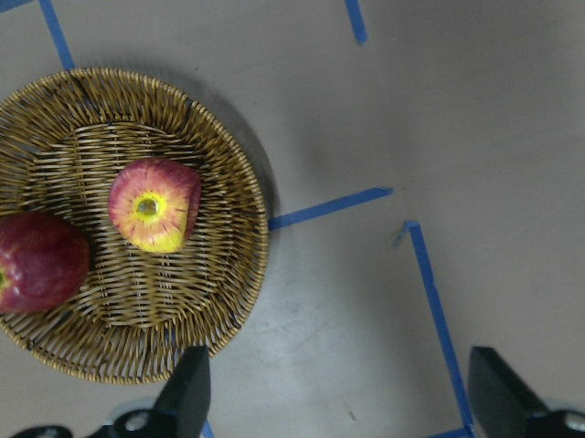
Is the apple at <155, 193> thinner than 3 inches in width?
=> Yes
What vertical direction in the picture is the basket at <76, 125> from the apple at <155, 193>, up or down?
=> Up
